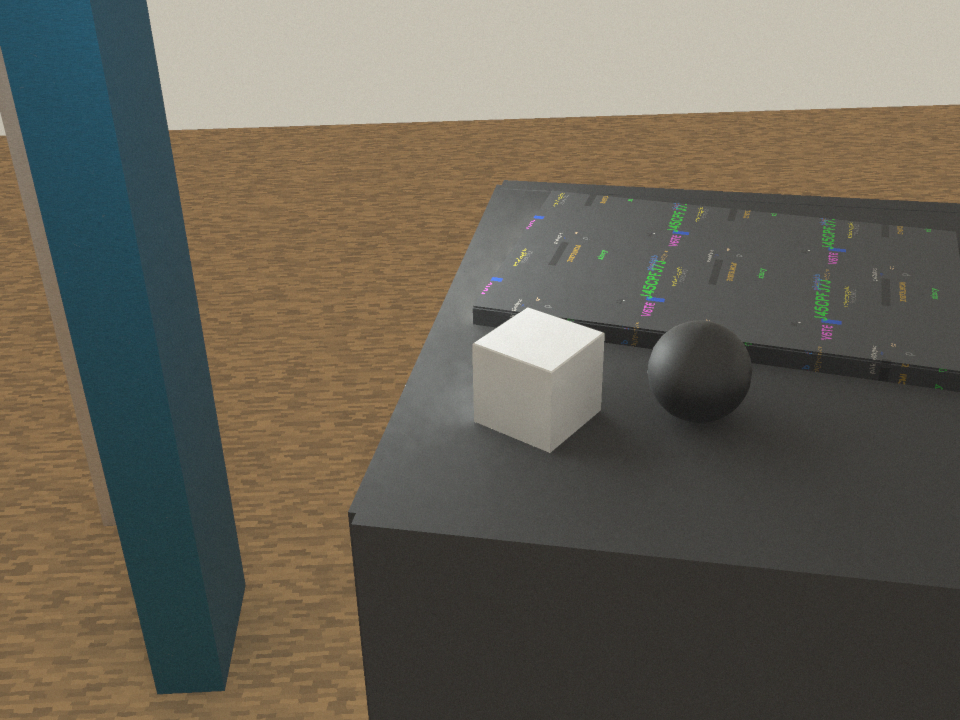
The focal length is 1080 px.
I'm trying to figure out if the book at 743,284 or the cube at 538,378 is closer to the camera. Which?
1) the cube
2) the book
1
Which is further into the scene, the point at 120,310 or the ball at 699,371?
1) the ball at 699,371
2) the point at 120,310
2
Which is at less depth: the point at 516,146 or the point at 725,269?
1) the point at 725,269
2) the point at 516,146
1
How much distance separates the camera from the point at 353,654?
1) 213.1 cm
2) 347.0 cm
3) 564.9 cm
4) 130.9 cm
1
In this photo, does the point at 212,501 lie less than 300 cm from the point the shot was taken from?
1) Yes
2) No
1
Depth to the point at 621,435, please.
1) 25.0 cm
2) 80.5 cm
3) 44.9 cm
3
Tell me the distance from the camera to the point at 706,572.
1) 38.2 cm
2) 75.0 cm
1
